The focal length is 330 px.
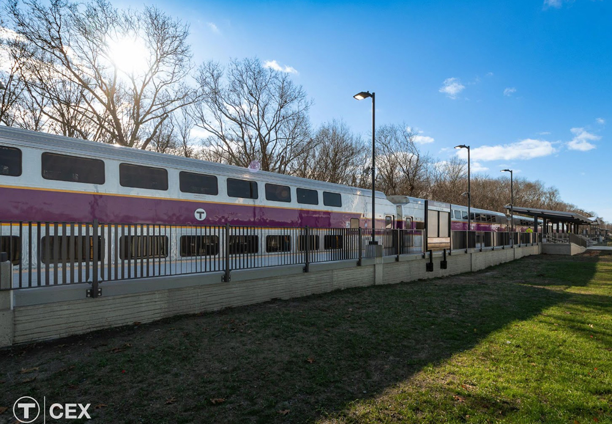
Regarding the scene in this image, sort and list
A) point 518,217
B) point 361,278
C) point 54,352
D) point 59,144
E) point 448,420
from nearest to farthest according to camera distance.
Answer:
1. point 448,420
2. point 54,352
3. point 59,144
4. point 361,278
5. point 518,217

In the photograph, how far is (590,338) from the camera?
21.3 feet

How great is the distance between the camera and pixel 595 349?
19.2ft

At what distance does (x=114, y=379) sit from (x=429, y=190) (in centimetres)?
5696

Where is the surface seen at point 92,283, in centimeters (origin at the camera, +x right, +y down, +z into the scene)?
(-384, 129, 588)

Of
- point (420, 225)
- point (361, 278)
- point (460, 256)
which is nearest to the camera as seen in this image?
point (361, 278)

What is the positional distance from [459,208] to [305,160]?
1784 centimetres

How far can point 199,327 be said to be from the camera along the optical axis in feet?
21.0

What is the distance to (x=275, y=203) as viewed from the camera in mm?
12812

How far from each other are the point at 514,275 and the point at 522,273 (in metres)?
1.44

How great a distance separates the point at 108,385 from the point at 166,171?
269 inches

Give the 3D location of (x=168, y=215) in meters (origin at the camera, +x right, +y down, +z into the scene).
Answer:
(-4.06, 0.12, 9.66)

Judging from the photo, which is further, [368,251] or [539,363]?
[368,251]

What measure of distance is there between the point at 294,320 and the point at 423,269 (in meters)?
9.61

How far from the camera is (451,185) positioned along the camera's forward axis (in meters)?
61.1

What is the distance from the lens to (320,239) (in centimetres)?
1040

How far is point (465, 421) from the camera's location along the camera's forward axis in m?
3.57

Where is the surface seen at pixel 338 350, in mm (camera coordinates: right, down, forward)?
(554, 2389, 5641)

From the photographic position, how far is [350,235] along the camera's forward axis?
37.3ft

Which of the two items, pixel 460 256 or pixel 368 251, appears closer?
pixel 368 251

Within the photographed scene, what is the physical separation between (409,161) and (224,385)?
48375 millimetres

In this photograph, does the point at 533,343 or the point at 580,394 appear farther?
the point at 533,343

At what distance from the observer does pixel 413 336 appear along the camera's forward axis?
6523 mm
